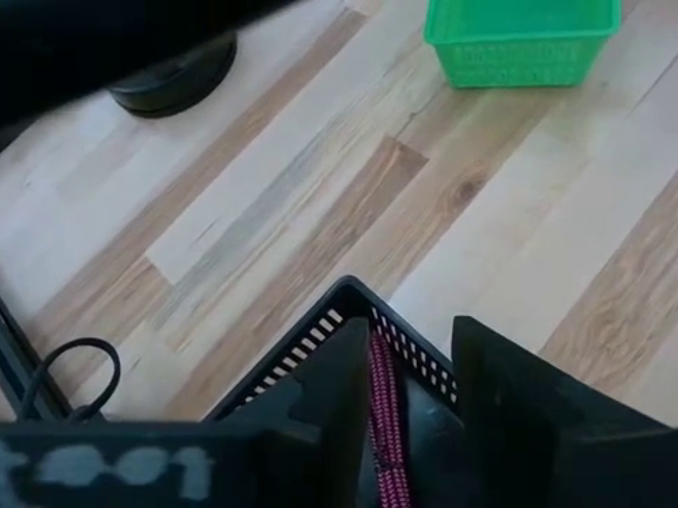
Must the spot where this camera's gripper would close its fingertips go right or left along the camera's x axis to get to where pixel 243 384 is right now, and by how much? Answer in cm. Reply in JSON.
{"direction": "left", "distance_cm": 6.6}

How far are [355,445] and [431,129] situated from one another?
0.286 meters

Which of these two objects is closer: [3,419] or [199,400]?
[199,400]

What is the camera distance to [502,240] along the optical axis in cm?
27.9

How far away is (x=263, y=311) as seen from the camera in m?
0.313

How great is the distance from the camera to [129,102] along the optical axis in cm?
40.9

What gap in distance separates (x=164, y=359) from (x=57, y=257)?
14.8 cm

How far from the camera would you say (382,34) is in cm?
37.8

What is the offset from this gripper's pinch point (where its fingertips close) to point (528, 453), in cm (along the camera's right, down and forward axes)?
(0.9, 0.9, -4.4)

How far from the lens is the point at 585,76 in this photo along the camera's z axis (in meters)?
0.305

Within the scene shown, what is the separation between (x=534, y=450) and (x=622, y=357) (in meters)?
0.213

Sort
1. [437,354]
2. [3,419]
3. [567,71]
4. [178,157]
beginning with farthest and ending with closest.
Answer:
[178,157]
[3,419]
[567,71]
[437,354]

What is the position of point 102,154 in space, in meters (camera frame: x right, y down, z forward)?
(-0.210, -0.089, 0.424)

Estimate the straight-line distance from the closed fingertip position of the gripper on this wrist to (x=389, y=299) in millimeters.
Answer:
180

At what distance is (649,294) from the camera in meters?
0.241

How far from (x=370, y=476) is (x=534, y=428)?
20.5cm

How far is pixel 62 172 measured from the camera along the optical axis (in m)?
0.430

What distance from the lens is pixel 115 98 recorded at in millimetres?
418

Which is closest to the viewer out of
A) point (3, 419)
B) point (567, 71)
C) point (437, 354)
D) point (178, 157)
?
point (437, 354)

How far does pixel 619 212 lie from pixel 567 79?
0.328ft

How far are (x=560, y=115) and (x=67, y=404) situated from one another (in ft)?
1.292

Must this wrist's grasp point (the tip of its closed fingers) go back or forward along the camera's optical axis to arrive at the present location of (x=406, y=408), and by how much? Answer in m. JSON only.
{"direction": "forward", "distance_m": 0.146}

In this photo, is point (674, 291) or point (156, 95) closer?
point (674, 291)

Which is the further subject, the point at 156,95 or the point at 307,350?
the point at 156,95

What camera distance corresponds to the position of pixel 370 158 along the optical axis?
0.333m

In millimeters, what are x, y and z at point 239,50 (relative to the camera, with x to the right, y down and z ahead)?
(-89, -185, 423)

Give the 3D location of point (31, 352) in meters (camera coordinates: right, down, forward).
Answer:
(-0.228, 0.073, 0.355)
